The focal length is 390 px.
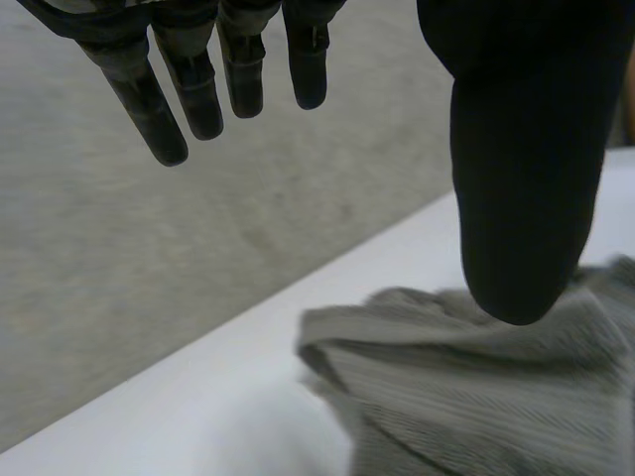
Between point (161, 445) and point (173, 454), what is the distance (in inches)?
1.12

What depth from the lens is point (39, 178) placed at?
0.518 m

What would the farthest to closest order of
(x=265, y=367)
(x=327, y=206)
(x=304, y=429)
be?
(x=327, y=206) > (x=265, y=367) > (x=304, y=429)

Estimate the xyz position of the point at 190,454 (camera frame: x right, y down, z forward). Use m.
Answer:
(-0.126, 0.212, 0.382)

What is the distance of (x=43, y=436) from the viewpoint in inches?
20.45

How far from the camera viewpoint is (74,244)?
1.778 feet

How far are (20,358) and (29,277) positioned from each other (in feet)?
0.365

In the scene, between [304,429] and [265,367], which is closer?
[304,429]

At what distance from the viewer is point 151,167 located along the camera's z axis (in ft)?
1.902

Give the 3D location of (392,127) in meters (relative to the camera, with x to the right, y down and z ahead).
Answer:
(0.147, -0.227, 0.773)

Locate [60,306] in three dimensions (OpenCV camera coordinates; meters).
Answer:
(-0.361, 0.092, 0.539)

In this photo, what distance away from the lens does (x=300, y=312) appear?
1.936ft

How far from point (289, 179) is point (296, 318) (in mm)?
246

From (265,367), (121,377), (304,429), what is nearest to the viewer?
(304,429)

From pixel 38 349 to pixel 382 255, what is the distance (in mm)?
536

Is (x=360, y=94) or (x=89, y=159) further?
(x=360, y=94)

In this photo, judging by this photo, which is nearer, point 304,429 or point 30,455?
point 304,429

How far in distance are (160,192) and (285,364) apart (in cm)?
32.0

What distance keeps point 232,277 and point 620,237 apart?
59.5cm

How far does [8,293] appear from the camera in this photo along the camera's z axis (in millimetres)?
511

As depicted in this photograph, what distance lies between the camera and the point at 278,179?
673 millimetres

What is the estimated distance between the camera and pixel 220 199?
0.630 metres

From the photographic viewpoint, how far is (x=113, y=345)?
1.882 feet
